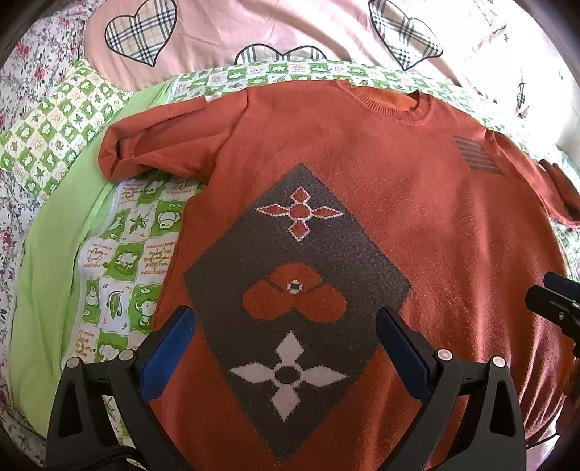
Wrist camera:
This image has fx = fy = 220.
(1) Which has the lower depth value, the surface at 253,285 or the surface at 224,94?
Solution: the surface at 253,285
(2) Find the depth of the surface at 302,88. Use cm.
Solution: ~30.4 centimeters
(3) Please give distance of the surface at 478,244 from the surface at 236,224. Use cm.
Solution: ~24.6 centimeters
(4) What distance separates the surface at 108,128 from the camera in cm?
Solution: ~22.2 centimeters
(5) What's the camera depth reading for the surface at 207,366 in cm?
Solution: ~12.9 centimeters
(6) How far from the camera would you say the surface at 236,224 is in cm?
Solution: ~19.3 centimeters
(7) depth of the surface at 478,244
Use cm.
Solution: ~16.9 centimeters
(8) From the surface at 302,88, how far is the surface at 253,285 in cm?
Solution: ~32.4 centimeters
